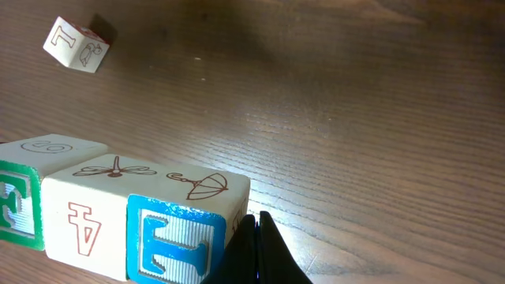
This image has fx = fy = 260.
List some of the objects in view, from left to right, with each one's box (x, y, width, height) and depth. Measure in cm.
white alphabet block: [42, 155, 207, 128]; 7.1 cm
white alphabet block: [43, 17, 66, 56]; 20.3 cm

